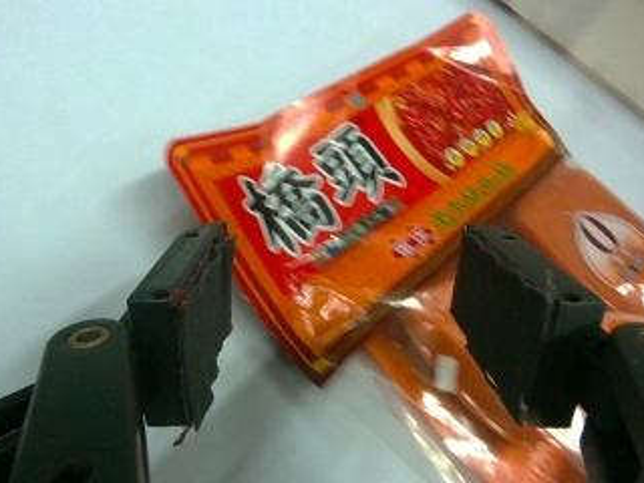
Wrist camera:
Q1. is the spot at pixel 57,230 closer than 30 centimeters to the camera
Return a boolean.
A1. True

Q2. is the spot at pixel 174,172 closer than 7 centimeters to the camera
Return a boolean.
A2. False

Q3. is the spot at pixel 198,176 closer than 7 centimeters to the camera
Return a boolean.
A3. False

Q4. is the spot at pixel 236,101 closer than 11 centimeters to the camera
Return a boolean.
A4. False

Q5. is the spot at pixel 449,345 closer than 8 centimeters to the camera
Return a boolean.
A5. False

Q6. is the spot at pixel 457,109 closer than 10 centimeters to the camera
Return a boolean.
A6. False

